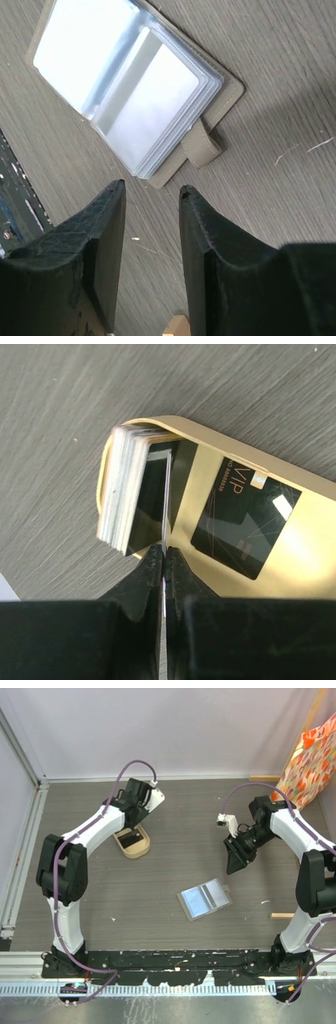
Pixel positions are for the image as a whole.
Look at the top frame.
- Does the end effector need a leftward or rightward shift to align with the card holder seen at (119, 85)?
Options: right | left
- left
- Depth of the card holder seen at (119, 85) from the viewer?
Options: 128 mm | 68 mm | 242 mm
- 242 mm
